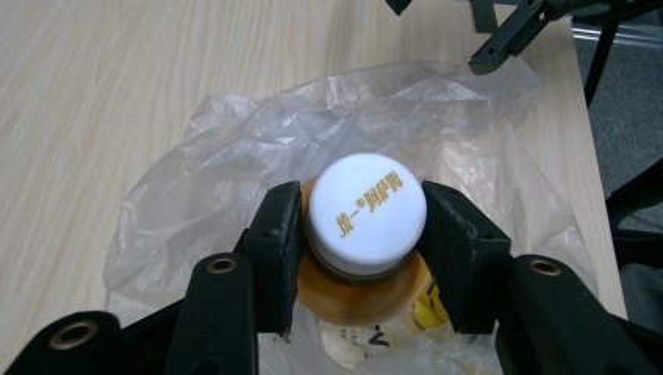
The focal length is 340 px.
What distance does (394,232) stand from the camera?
87mm

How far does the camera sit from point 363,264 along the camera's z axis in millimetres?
85

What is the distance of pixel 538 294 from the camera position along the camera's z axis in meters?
0.06

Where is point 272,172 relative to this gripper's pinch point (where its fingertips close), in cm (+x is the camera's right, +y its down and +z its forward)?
(-5.2, -1.8, 13.0)

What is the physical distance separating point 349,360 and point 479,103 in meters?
0.21

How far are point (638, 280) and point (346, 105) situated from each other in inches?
13.28

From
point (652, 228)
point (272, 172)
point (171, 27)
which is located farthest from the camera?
point (652, 228)

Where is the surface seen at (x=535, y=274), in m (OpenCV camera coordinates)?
(0.040, 0.017, 0.066)

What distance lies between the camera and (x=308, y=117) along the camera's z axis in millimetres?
255

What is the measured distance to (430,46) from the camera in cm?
31.4

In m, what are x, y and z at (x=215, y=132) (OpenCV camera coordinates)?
(-0.089, -0.043, 0.258)

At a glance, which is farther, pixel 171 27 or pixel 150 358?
pixel 171 27

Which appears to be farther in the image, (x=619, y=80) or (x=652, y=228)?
(x=619, y=80)

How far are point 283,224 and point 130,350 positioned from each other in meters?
0.04

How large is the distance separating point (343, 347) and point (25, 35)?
1.280 feet

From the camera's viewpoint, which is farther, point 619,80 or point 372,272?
point 619,80

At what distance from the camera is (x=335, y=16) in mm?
324

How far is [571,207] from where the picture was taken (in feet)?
0.85

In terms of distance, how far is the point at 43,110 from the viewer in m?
0.28

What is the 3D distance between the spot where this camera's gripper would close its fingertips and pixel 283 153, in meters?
0.14

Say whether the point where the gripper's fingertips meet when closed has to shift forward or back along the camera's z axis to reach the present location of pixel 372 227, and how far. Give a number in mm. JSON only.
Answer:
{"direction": "back", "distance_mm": 26}

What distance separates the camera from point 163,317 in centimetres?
6.5

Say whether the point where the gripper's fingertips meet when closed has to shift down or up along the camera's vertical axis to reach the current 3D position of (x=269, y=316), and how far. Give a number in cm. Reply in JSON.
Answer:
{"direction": "down", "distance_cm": 2.2}

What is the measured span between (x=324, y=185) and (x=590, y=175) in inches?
10.82

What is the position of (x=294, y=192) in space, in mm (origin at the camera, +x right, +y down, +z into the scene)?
(-11, 1, 97)

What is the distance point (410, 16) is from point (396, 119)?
13.8 cm

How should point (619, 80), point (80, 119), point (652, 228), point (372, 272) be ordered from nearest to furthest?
point (372, 272) → point (80, 119) → point (652, 228) → point (619, 80)
